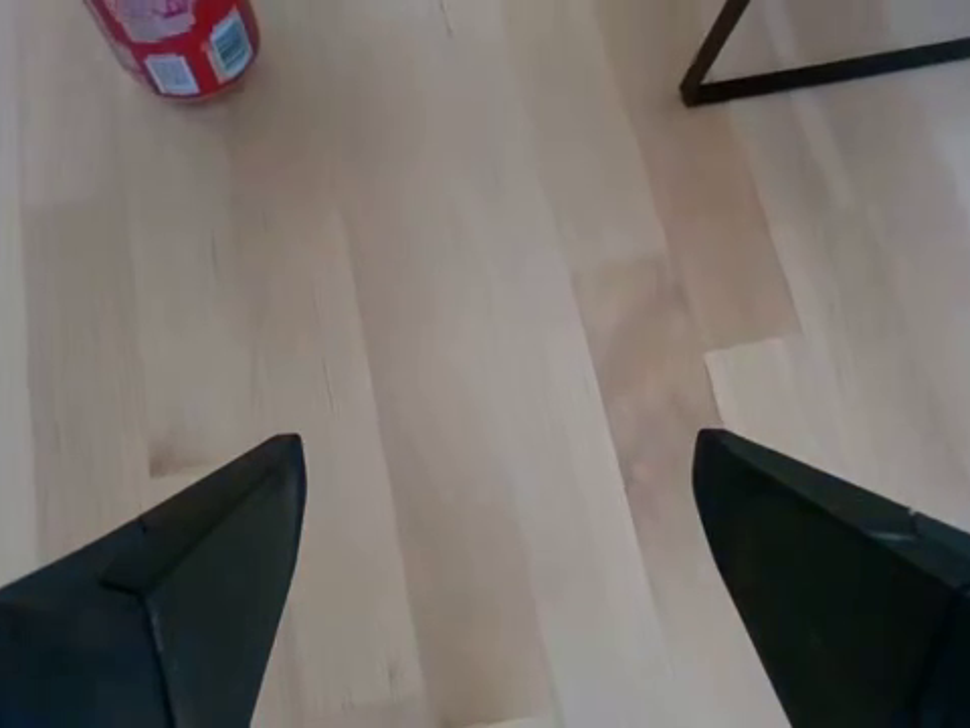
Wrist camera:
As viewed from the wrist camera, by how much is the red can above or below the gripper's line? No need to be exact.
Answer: 9 centimetres up
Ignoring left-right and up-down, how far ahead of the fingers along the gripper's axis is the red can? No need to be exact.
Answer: 20 centimetres
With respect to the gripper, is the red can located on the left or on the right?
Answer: Left
